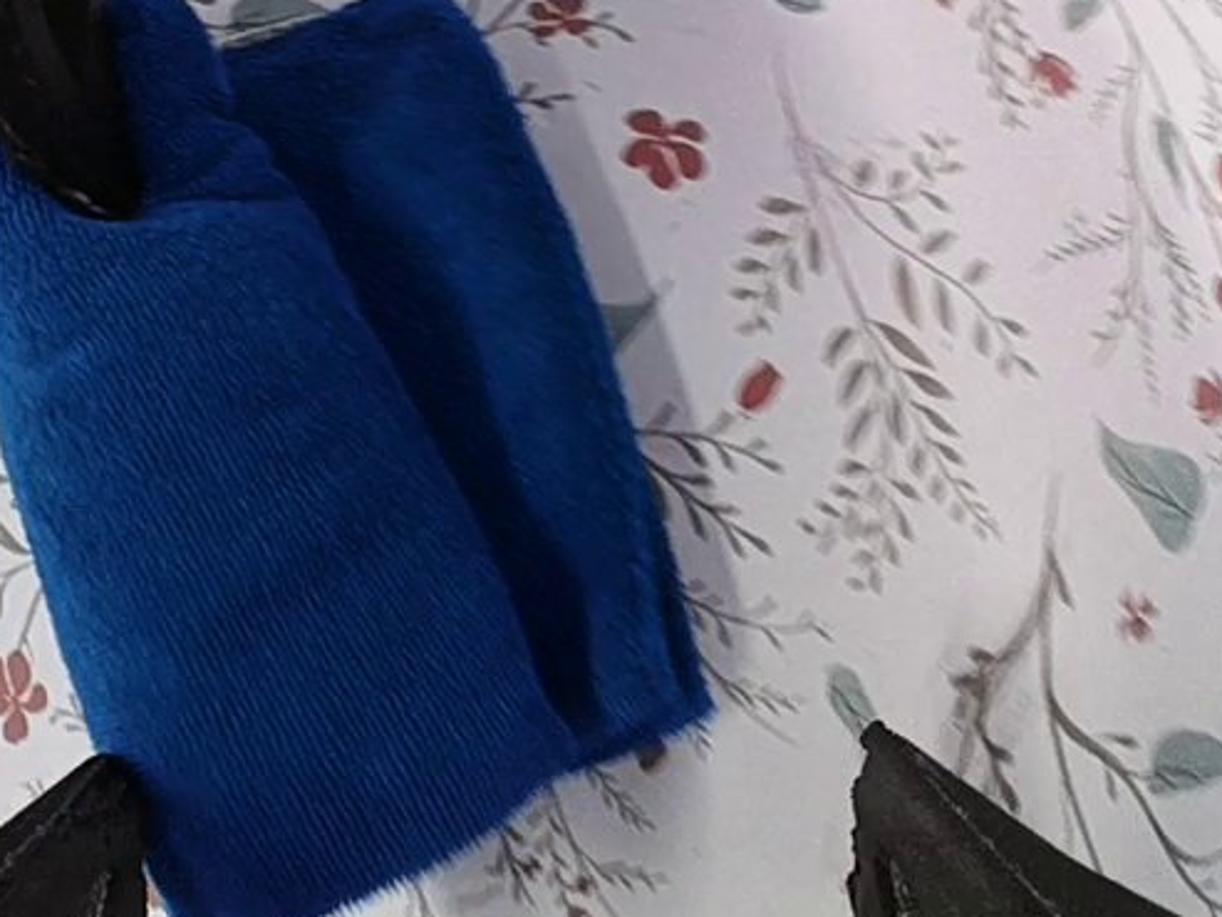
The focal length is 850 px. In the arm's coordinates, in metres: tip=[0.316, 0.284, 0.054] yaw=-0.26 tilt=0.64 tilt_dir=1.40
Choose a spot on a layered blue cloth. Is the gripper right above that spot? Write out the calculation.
Layered blue cloth: pixel (343, 516)
Where the gripper would land: (500, 798)
Gap right in the picture ≈ -0.018 m
Gap up in the picture ≈ 0.036 m
Picture right, in the arm's axes = (cos(yaw), sin(yaw)) = (cos(-0.26), sin(-0.26)) = (0.966, -0.257)
Picture up, in the arm's axes = (-sin(yaw), cos(yaw)) = (0.257, 0.966)
Move = gap right · picture right + gap up · picture up = -0.018 · (0.966, -0.257) + 0.036 · (0.257, 0.966) = (-0.008, 0.039) m
Target = tip + move = (0.316, 0.284) + (-0.008, 0.039) = (0.308, 0.323) m
Distance to move = √((-0.008)² + 0.039²) = 0.040 m
Lined up (within 0.02 m)? 0.040 ≥ 0.02, so no
